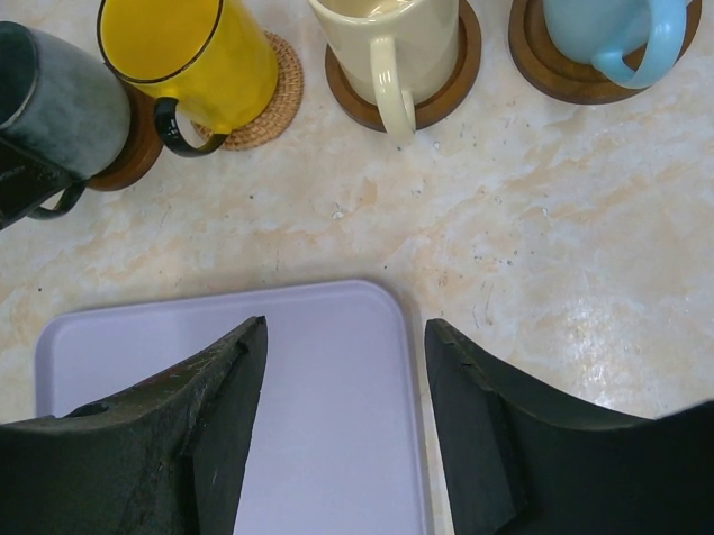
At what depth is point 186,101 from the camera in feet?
0.902

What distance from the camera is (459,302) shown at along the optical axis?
0.289 m

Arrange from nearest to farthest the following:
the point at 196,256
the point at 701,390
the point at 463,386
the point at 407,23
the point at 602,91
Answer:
the point at 463,386 < the point at 407,23 < the point at 701,390 < the point at 602,91 < the point at 196,256

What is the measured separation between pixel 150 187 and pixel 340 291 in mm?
186

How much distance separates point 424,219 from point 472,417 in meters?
0.216

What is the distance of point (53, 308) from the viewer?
37.2cm

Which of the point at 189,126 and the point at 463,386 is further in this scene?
the point at 189,126

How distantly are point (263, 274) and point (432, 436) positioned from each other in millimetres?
163

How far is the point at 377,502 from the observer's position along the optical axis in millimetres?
286

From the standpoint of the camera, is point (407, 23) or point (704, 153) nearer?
point (407, 23)

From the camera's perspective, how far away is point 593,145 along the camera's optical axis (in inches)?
10.94

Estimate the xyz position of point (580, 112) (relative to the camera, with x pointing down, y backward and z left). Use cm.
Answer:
(-10.0, -28.2, -14.4)

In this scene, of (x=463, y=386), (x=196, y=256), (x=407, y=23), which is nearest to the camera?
(x=463, y=386)

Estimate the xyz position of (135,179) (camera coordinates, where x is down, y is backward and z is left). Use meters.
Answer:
(-0.072, -0.360, 0.182)

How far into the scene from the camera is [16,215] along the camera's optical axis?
0.264m

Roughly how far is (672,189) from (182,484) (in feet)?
0.993

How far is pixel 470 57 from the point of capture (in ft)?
0.961

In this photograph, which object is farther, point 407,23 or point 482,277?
point 482,277

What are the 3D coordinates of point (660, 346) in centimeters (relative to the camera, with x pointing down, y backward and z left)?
(4.7, -25.7, -18.0)

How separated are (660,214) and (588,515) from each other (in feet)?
0.877

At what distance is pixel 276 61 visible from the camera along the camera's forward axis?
1.061ft

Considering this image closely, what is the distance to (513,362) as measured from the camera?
27.7cm

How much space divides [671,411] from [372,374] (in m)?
0.182
